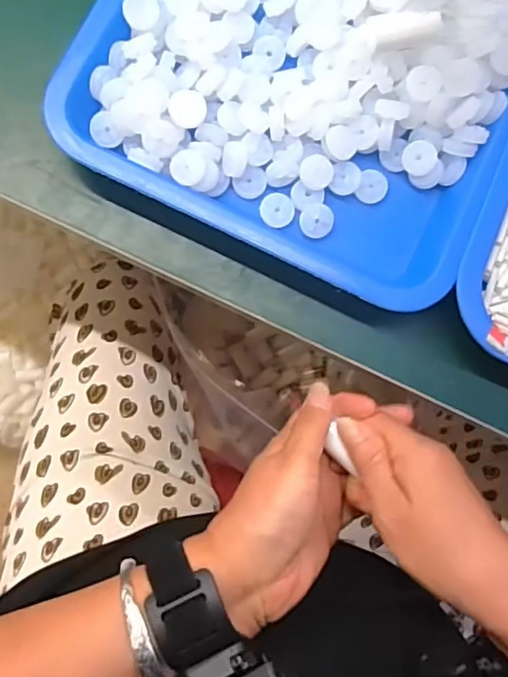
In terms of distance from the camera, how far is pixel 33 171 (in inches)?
13.99

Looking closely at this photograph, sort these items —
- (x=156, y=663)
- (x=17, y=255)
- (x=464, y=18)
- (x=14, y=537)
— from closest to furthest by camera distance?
(x=156, y=663) < (x=464, y=18) < (x=14, y=537) < (x=17, y=255)

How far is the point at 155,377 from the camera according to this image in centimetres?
55.7

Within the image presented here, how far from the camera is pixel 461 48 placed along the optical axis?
1.122ft

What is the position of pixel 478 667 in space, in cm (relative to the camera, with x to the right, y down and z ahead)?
(12.0, 17.6, 31.1)

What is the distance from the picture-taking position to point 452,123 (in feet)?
1.135

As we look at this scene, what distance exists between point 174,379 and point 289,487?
0.314m

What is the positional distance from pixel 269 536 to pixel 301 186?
20.7cm

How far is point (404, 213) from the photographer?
0.368 m

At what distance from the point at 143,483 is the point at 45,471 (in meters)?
0.085

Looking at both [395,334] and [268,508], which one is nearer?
[268,508]

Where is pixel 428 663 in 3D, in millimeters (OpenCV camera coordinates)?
(96, 179, 320)

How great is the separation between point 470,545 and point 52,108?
1.079 ft

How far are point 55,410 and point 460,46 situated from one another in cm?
42.9

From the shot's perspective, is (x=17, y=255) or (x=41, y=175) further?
(x=17, y=255)

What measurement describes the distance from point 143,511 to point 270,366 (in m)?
0.372

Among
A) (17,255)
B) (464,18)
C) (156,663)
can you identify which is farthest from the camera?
(17,255)

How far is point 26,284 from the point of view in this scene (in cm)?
86.4

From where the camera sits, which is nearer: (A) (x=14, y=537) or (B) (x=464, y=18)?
(B) (x=464, y=18)

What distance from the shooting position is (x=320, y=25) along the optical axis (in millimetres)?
364

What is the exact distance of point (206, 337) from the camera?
0.802m

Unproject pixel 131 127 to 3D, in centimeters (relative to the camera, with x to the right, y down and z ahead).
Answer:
(-7.2, -12.4, 33.4)

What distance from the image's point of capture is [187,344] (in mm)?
545
